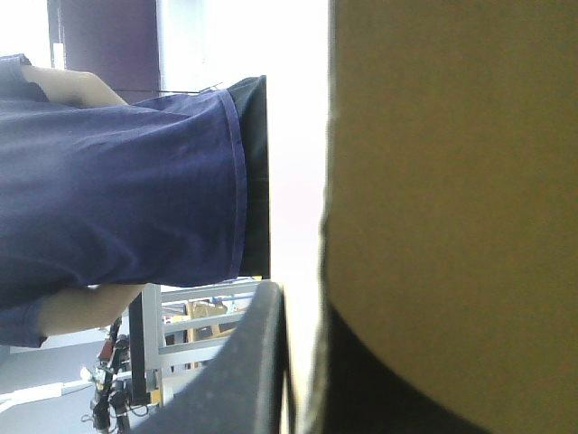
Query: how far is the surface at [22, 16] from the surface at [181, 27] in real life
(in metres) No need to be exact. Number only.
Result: 1.5
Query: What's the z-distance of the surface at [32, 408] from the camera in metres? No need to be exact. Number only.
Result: 3.5
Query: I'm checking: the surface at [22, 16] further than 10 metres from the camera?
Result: no
